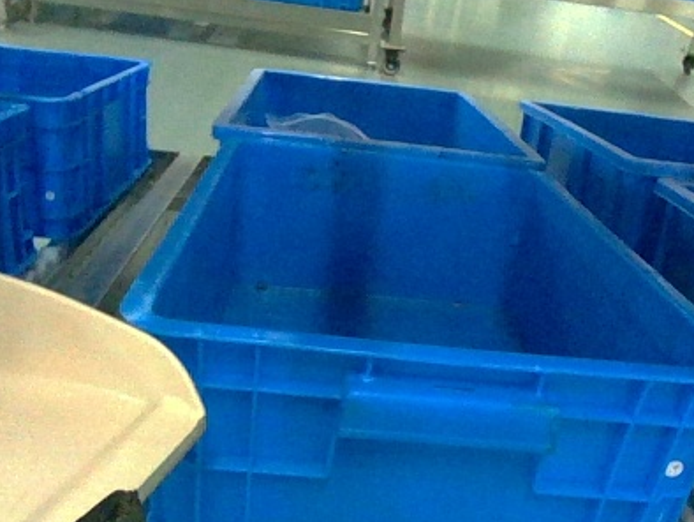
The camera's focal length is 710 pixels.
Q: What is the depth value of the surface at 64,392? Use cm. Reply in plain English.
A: The estimated depth of the surface at 64,392 from the camera is 30.9 cm.
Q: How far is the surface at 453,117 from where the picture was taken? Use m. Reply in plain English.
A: The surface at 453,117 is at a depth of 1.165 m.
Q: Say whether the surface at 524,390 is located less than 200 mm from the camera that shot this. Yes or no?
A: no
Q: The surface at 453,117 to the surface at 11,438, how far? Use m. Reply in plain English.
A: As the crow flies, the surface at 453,117 to the surface at 11,438 is 0.985 m.
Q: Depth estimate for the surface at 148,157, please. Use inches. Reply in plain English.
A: The range from the camera to the surface at 148,157 is 46.0 in.
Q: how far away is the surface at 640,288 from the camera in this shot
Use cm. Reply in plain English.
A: The surface at 640,288 sits 46.7 cm from the camera.
